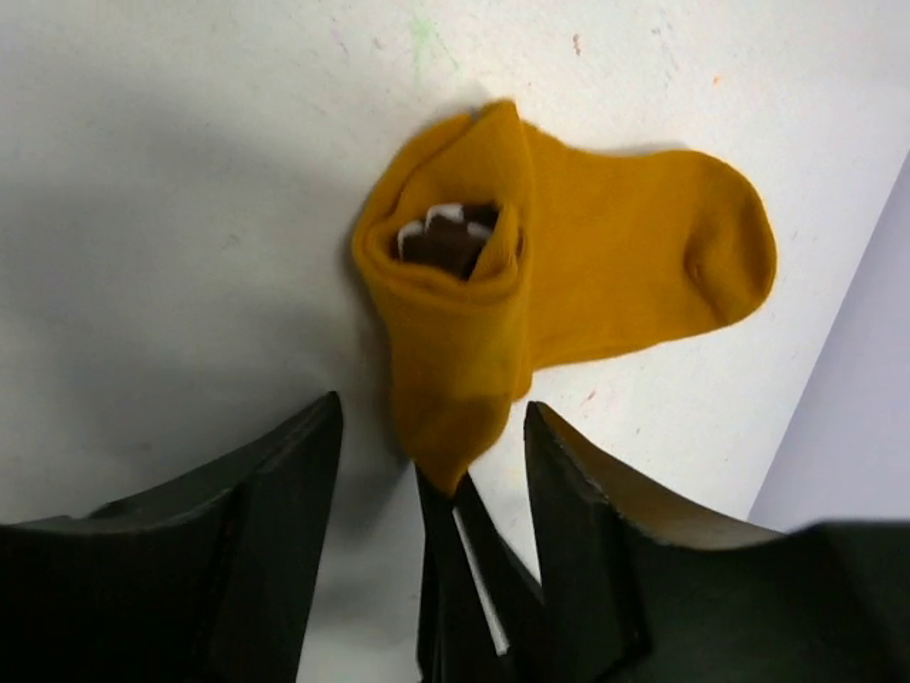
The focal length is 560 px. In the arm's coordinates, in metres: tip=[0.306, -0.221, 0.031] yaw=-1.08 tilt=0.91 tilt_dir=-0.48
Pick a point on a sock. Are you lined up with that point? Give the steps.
Sock: pixel (614, 255)
Where the gripper would land if lowered straight down: (417, 404)
Offset right in the image ≈ 0.103 m
Offset up in the image ≈ 0.022 m
Image right, in the arm's axes = (cos(yaw), sin(yaw)) = (cos(-1.08), sin(-1.08)) = (0.471, -0.882)
Image up, in the arm's axes = (-sin(yaw), cos(yaw)) = (0.882, 0.471)
Move = offset right * image right + offset up * image up = 0.103 * (0.471, -0.882) + 0.022 * (0.882, 0.471) = (0.068, -0.080) m
Goal = tip + move = (0.306, -0.221) + (0.068, -0.080) = (0.374, -0.301) m
Length of the move = sqrt(0.068^2 + (-0.080)^2) = 0.105 m
Lined up (within 0.02 m)? 0.105 >= 0.02, so no
